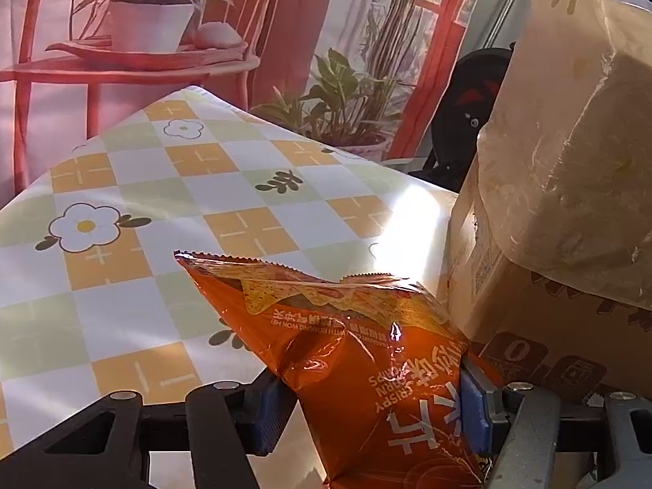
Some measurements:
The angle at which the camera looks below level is 37 deg.
